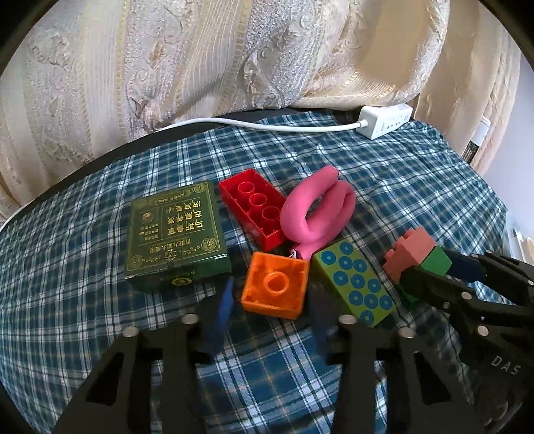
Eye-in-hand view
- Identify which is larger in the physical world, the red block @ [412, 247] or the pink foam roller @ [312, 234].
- The pink foam roller.
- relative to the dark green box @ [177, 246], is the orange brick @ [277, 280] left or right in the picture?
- Right.
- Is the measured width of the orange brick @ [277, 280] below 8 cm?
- Yes.
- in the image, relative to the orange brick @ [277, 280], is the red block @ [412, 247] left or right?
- Right.
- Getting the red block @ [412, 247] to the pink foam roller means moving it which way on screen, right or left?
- Left.
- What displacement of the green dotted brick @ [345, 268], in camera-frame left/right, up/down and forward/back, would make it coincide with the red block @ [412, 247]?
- Right 4.6 cm, up 1.3 cm and back 1.0 cm.
